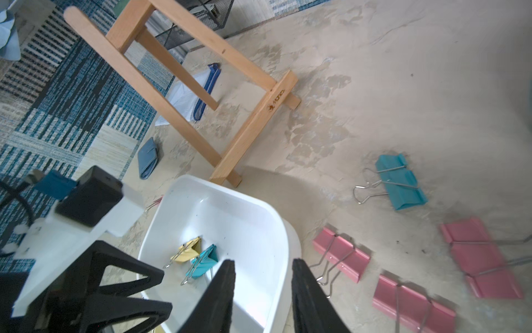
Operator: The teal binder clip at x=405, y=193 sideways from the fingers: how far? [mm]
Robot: Roughly 139 mm to the right for the teal binder clip at x=405, y=193.
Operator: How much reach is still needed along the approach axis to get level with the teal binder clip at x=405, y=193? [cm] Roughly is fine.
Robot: That'd be 9 cm.
